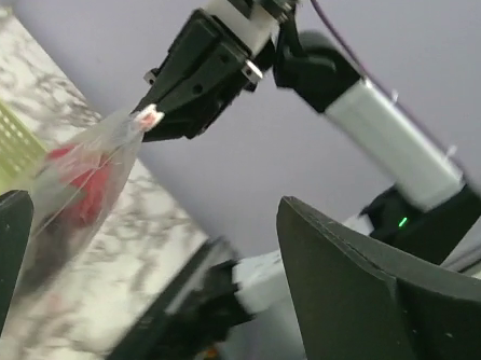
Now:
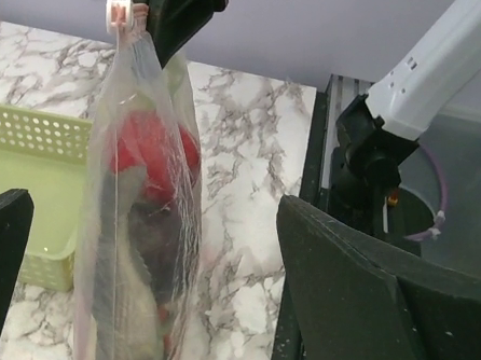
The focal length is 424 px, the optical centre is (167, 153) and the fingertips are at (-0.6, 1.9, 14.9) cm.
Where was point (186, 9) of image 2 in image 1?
[171, 123]
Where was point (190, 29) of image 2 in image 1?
[161, 135]
